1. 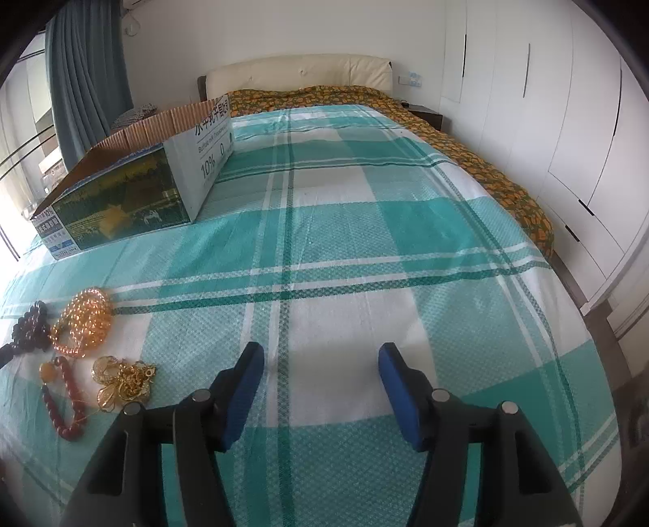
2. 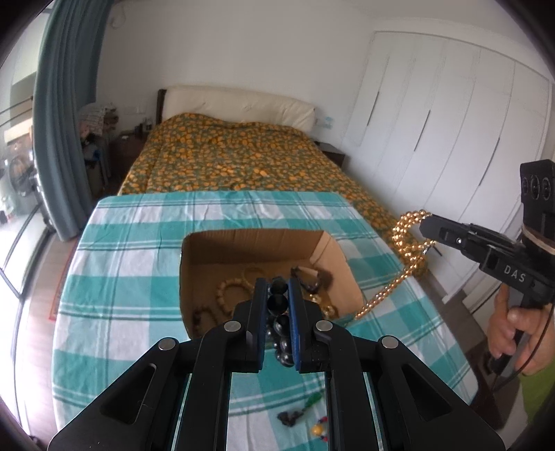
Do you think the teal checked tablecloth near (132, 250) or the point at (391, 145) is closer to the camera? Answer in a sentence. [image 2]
Of the two, the teal checked tablecloth near (132, 250) and the point at (391, 145), the one nearest the camera is the teal checked tablecloth near (132, 250).
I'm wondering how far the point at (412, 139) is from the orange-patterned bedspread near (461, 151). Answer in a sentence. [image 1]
The Euclidean distance from the orange-patterned bedspread near (461, 151) to the point at (412, 139) measures 997 millimetres.
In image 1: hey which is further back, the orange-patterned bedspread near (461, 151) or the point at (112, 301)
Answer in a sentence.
Of the orange-patterned bedspread near (461, 151) and the point at (112, 301), the one sitting further away is the orange-patterned bedspread near (461, 151).
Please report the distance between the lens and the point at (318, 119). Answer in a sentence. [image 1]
From the lens, the point at (318, 119) is about 423 millimetres away.
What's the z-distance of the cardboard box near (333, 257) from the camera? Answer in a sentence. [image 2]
Along the camera's viewing axis, the cardboard box near (333, 257) is 428 millimetres out.
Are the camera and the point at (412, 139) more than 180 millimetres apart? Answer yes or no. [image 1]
Yes
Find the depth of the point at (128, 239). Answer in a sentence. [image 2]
The range from the camera to the point at (128, 239) is 418 millimetres.
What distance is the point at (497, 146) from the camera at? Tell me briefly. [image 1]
The point at (497, 146) is at a depth of 1405 millimetres.
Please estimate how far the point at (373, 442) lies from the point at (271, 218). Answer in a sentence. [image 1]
The distance of the point at (373, 442) from the point at (271, 218) is about 178 millimetres.
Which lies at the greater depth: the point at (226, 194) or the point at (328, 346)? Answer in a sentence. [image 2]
Between the point at (226, 194) and the point at (328, 346), the object deeper in the scene is the point at (226, 194).
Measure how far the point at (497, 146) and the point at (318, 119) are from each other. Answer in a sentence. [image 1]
distance from the point at (497, 146) to the point at (318, 119) is roughly 1890 millimetres
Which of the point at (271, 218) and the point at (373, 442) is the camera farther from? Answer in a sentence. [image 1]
Between the point at (271, 218) and the point at (373, 442), the more distant from the lens is the point at (271, 218).
